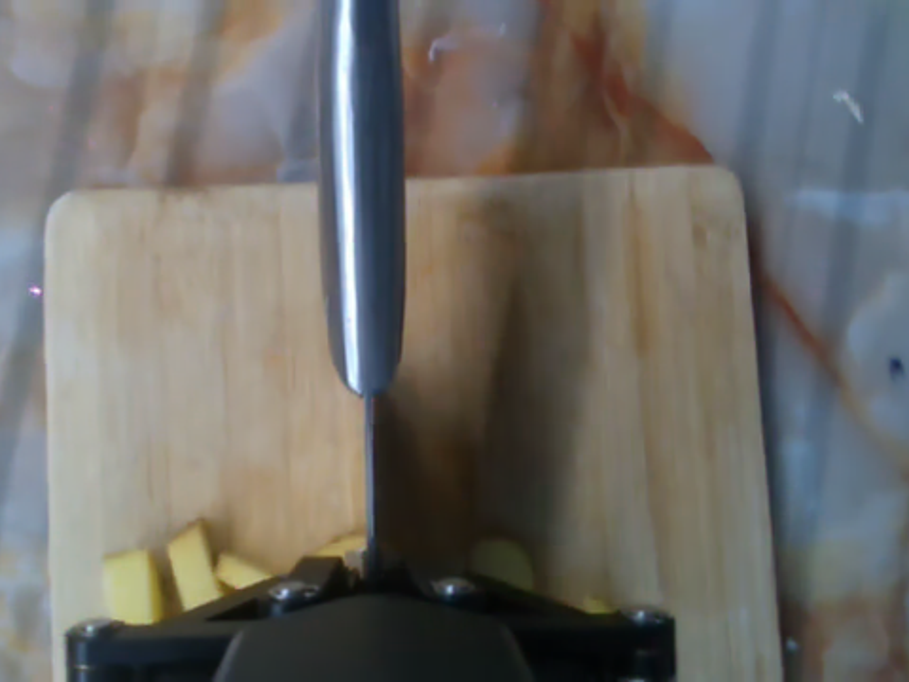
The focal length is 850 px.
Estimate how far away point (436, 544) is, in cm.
28.2
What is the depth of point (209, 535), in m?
0.278
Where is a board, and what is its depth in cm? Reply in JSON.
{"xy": [569, 417], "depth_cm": 28.7}
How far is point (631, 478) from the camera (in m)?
0.286
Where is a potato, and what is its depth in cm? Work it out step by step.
Pixel: (131, 576)
Opposite edges: (104, 594), (160, 583)
Size in pixels = sqrt((160 - 104)^2 + (594 - 583)^2) = 57 px
Physical size: about 1.8 cm
Depth = focal length * physical size / size in pixels = 850 * 1.8 / 57 = 26.8 cm
